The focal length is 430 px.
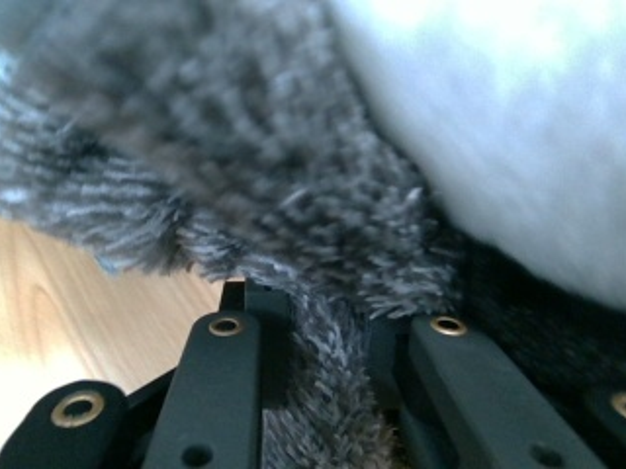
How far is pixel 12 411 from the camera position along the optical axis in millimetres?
150

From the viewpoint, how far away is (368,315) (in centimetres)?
8.1

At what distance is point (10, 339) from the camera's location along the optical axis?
166 mm

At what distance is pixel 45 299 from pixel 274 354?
146mm

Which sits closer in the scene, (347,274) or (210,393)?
(210,393)

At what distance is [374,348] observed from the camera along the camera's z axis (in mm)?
80

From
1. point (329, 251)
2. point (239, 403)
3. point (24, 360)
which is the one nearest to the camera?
point (239, 403)

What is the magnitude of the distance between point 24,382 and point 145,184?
0.136m

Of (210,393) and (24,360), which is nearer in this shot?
(210,393)

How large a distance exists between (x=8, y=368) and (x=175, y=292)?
0.073 meters

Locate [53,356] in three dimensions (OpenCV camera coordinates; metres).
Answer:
(-0.103, 0.049, 0.160)

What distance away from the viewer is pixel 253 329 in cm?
7.0

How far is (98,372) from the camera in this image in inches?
6.10

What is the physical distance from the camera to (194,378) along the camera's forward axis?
0.189ft

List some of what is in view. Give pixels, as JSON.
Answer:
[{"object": "grey fuzzy cloth", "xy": [255, 196]}]

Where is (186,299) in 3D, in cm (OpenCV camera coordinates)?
(-5.1, 2.6, 16.7)

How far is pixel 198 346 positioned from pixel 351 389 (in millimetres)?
31

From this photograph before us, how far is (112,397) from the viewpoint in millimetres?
57
